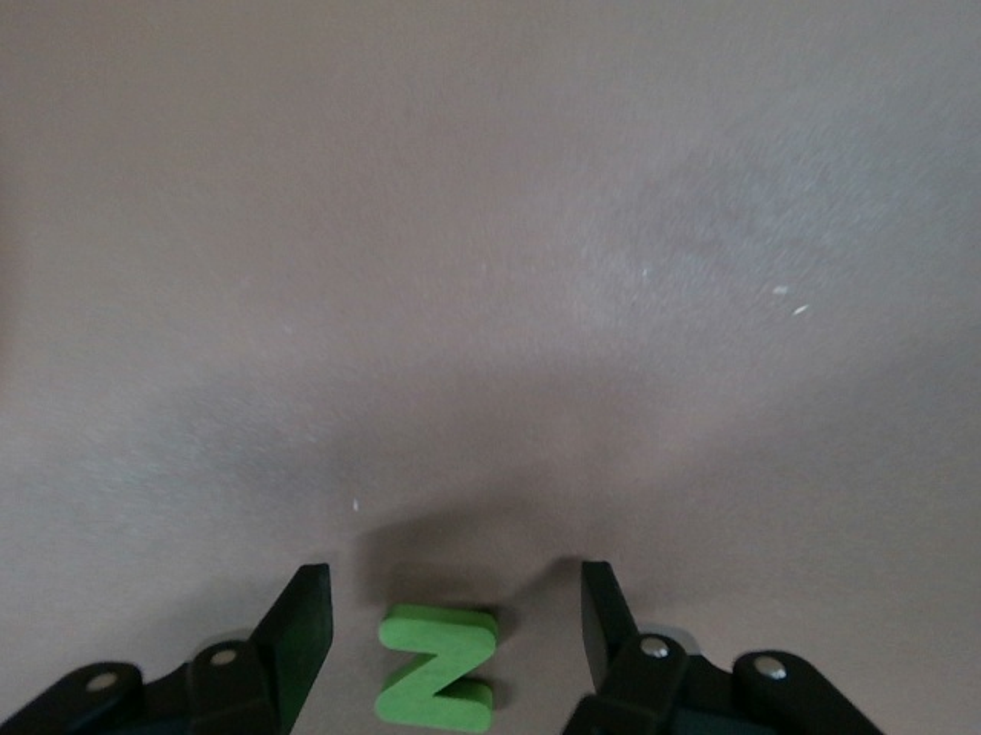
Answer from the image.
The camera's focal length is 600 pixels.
Distance from the fingertips to the green N-shaped letter located at (x=439, y=685): 0.03 meters.
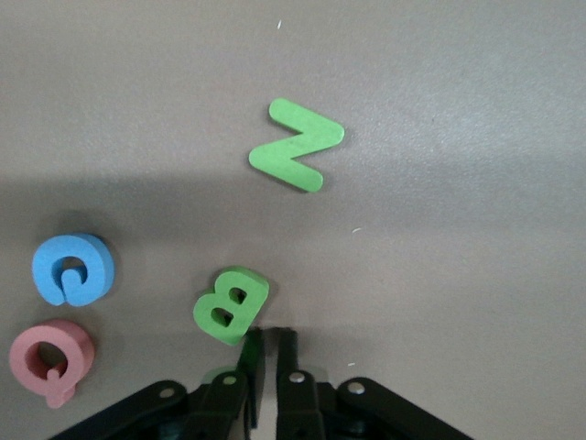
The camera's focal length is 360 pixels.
Distance from the fingertips to the blue letter located at (x=71, y=269): 0.09 meters.
